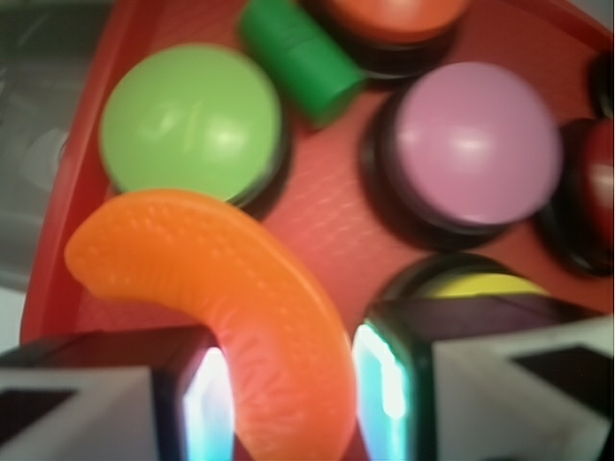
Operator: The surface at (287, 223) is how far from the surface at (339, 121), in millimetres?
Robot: around 64 millimetres
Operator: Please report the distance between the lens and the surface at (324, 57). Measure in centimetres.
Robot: around 14.8 centimetres
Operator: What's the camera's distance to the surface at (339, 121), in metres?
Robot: around 0.174 metres
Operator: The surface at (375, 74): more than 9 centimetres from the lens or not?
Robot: yes
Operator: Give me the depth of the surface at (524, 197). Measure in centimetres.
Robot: around 14.0 centimetres
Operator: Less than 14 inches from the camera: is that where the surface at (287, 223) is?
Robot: yes
